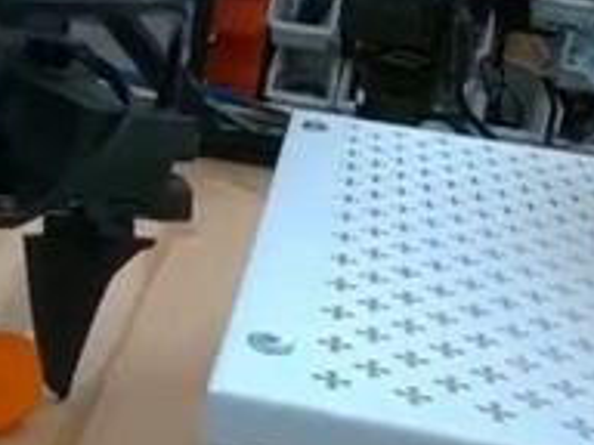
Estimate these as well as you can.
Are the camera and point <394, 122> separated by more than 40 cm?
yes
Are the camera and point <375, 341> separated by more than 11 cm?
yes
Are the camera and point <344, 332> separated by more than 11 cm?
yes
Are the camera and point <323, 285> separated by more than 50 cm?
no
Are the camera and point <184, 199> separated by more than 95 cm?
no
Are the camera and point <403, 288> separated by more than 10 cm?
yes
